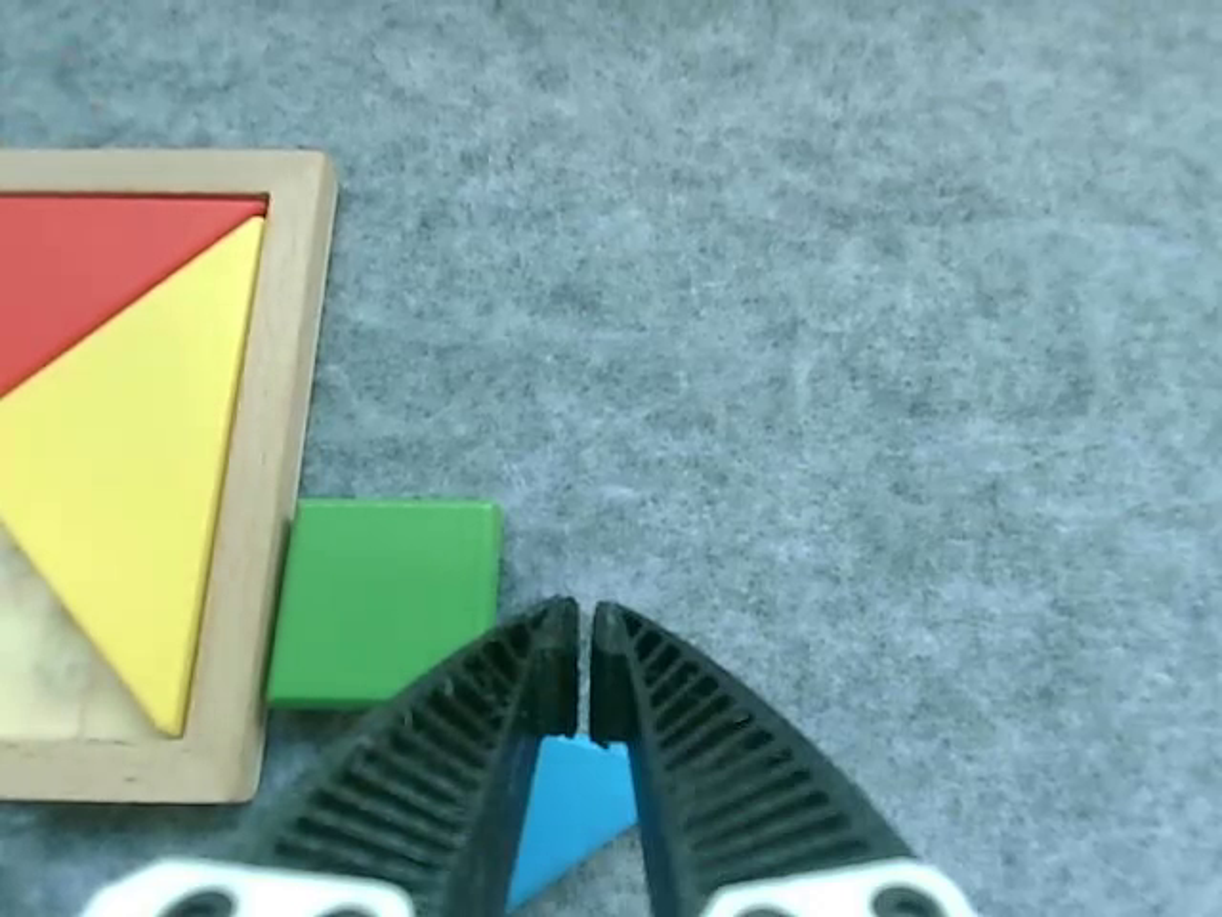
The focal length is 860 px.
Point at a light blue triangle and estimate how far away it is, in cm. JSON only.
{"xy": [583, 803], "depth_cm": 13.6}
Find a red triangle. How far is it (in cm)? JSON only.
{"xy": [79, 256], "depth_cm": 16.3}
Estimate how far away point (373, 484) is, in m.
0.160
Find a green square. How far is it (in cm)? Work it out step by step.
Position in the image: (388, 587)
Edges: (281, 602), (495, 607)
Size in the image = √((495 − 281)² + (607 − 602)²) = 214 px
Physical size ≈ 3.6 cm
Depth = focal length × physical size ÷ size in the image = 860 × 3.6 ÷ 214 = 14.5 cm
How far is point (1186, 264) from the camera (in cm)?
17.3
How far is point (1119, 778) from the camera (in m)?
0.144
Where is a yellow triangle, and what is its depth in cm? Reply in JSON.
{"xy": [117, 434], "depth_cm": 15.2}
